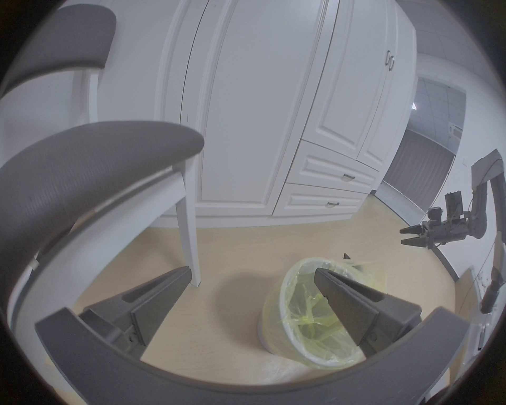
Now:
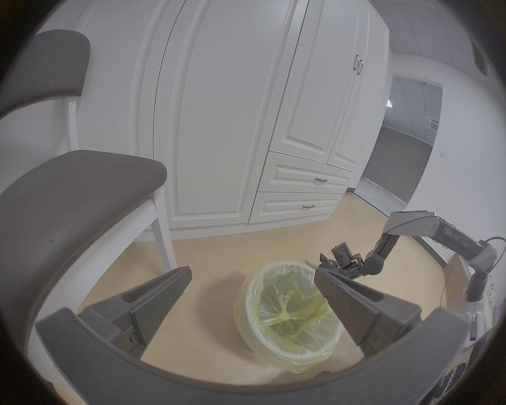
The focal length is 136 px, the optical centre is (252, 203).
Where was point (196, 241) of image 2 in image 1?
[216, 231]
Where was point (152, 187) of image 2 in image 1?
[184, 153]
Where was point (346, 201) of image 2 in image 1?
[367, 203]
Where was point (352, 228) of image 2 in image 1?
[373, 230]
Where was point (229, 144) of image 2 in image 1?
[261, 128]
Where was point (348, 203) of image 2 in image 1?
[369, 205]
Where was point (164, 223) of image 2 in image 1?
[192, 204]
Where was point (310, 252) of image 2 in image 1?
[330, 252]
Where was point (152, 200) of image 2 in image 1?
[181, 173]
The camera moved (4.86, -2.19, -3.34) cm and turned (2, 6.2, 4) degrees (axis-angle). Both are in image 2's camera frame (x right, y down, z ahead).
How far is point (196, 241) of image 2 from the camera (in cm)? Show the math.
Same point in image 1: (216, 231)
Lens distortion: small
With the camera's turn undone = (216, 231) rotated by (-2, -6.2, -4) degrees = (202, 240)
Disparity in x = 202 - 196 = 6 px, too small to triangulate
Depth by eye ~ 61.1 cm
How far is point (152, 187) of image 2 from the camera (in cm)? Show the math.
Same point in image 1: (184, 153)
Lens distortion: too large to triangulate
Depth by eye ~ 15.6 cm
